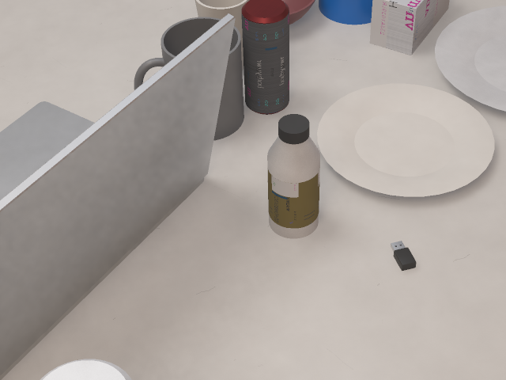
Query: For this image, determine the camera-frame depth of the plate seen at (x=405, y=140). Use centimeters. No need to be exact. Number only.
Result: 106
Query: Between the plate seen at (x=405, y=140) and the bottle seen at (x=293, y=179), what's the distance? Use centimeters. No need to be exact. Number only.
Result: 21
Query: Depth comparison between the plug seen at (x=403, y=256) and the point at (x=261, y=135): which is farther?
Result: point at (x=261, y=135)
